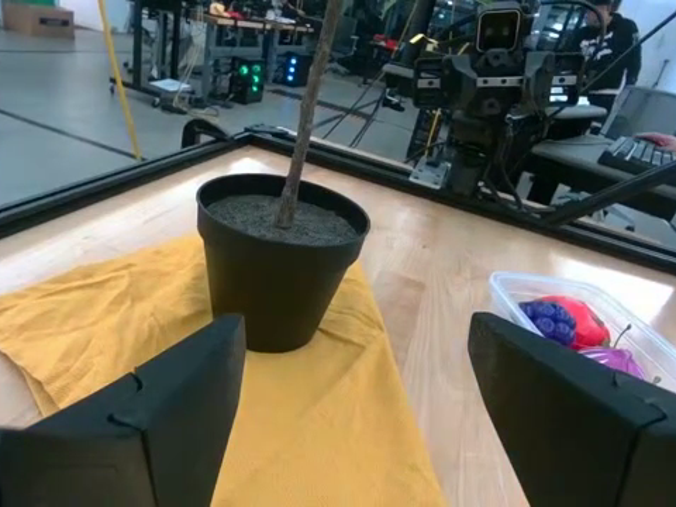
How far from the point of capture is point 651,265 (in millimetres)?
678

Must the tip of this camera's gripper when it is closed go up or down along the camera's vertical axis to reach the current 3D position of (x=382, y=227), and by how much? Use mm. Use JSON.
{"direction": "up", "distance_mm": 53}

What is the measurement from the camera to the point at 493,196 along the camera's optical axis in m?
0.724

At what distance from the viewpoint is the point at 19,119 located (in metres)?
2.637

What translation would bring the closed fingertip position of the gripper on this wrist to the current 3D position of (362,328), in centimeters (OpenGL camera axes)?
(1.3, -4.0, -25.3)

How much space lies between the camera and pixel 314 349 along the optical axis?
334 millimetres

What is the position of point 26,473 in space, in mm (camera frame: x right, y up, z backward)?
(-27, -19, -38)

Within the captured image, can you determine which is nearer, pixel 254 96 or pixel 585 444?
pixel 585 444

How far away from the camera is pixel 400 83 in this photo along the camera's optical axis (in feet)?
3.883

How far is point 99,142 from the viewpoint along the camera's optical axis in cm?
254.5

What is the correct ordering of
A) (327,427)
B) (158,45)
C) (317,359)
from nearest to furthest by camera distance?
(327,427) < (317,359) < (158,45)

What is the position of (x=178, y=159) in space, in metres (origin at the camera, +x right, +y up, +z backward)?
(-0.210, 0.123, -0.592)

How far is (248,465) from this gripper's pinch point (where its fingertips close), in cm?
16.5

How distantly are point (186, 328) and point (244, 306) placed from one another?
5.4 centimetres

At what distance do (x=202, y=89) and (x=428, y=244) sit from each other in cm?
352.4

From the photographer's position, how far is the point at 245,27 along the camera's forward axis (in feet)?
12.595

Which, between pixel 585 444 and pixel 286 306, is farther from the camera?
pixel 286 306

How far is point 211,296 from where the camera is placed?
320 mm

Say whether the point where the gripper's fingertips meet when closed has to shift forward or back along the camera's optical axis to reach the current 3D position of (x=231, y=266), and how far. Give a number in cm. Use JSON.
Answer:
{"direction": "forward", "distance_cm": 17.1}

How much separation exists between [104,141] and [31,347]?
8.830 ft

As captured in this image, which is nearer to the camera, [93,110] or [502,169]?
[502,169]

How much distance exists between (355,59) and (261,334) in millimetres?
4627

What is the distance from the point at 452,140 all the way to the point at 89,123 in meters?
2.813

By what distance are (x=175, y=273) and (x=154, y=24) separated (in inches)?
156.03

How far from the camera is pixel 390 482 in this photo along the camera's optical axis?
0.245 meters

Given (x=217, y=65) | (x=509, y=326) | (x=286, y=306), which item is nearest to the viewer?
(x=509, y=326)

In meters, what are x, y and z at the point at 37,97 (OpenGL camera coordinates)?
(-2.088, 1.080, -3.067)
